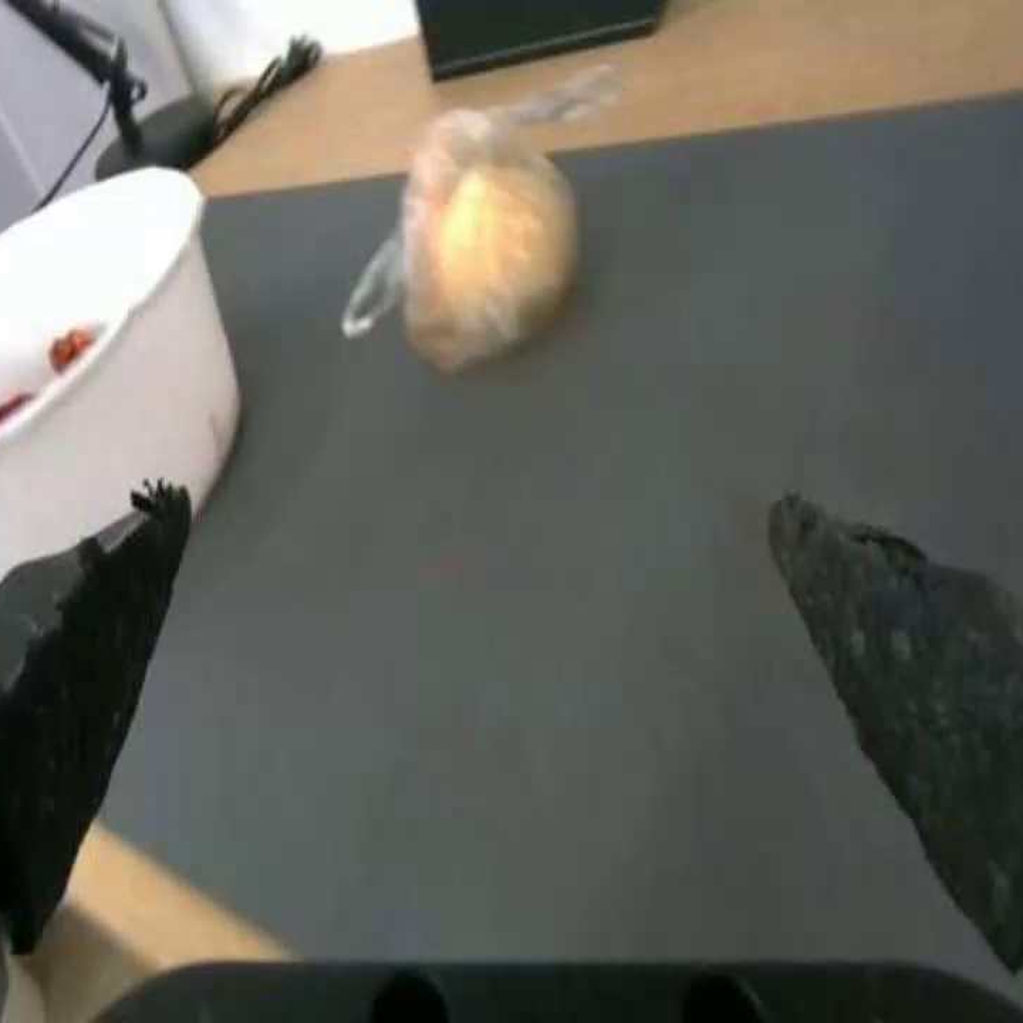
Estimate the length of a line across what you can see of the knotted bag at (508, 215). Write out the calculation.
True span ~ 8.9 cm
Edges: (409, 171), (577, 245)
Apparent span = sqrt((577 - 409)**2 + (245 - 171)**2) = 184 px
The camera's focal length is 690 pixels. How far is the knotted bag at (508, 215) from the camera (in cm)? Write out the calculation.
Distance = focal length * true span / apparent span = 690 * 8.9 / 184 = 33.4 cm
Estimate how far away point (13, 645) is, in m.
0.082
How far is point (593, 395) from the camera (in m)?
0.318
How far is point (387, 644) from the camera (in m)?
0.281
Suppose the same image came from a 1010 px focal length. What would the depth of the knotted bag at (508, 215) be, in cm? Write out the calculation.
Distance = focal length * true span / apparent span = 1010 * 8.9 / 184 = 48.9 cm
